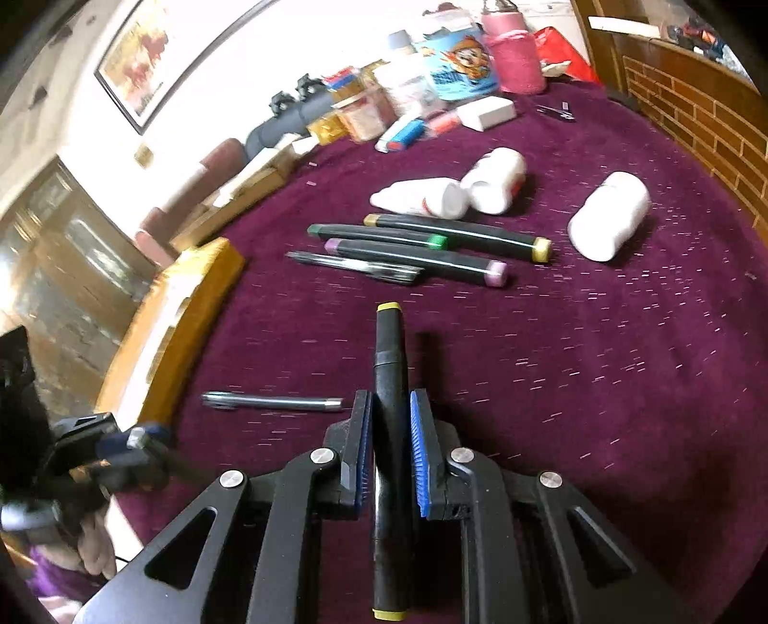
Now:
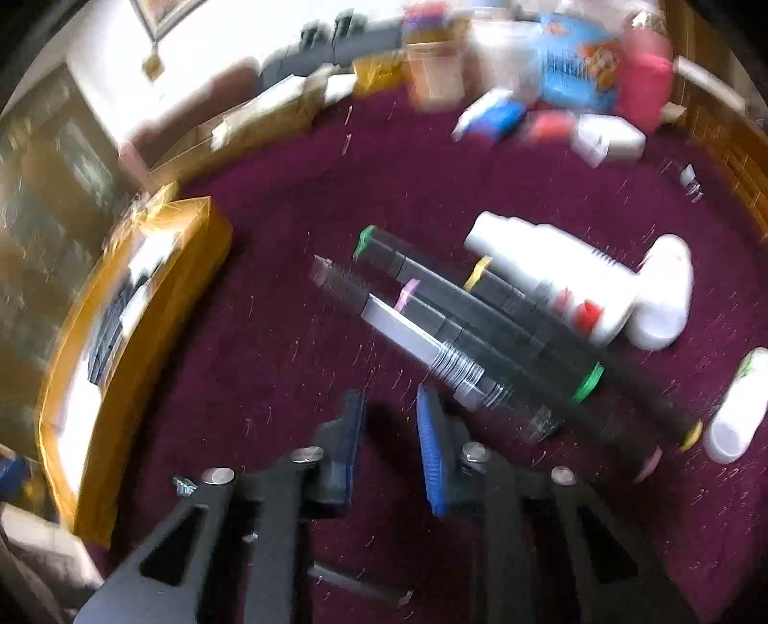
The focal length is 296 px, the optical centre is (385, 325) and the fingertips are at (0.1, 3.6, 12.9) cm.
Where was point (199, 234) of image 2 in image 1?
[217, 262]
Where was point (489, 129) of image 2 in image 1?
[397, 143]
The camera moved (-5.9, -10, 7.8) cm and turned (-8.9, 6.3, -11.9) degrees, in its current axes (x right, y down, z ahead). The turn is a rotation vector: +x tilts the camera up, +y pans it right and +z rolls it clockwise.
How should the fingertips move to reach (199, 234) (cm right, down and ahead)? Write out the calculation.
Match in image 1: (217, 262)
Lens distortion: too large to triangulate
Depth: about 19.0 cm
Right of the camera: about -14.5 cm
Down from the camera: about -7.1 cm
Offset = (right, down, depth) - fingertips = (-14.5, -7.1, 19.0) - (0.1, 3.6, 12.9) = (-14.6, -10.7, 6.1) cm
Is that point where the fingertips would close? no
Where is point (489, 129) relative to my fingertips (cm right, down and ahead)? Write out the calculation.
Match in image 1: (397, 143)
Lens distortion: too large to triangulate
Depth: about 21.5 cm
Right of the camera: about 9.6 cm
Down from the camera: about -17.9 cm
Offset = (right, down, depth) - fingertips = (9.6, -17.9, 21.5) - (0.1, 3.6, 12.9) = (9.5, -21.5, 8.6) cm
Is that point where the fingertips would close? no
